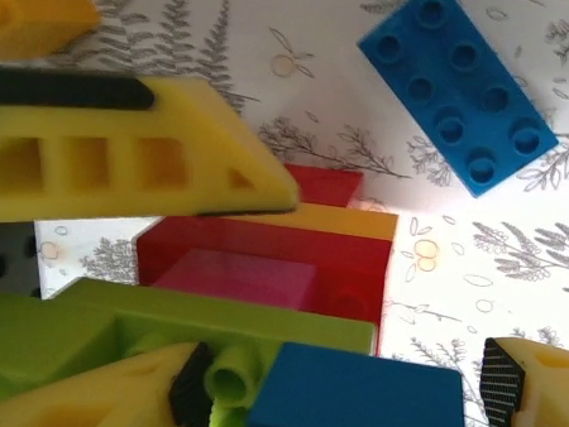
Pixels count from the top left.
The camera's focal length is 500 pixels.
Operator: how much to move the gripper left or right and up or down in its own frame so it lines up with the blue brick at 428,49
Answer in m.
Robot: 0.025m to the right, 0.043m up.
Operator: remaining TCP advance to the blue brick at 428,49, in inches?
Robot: 3.3in.
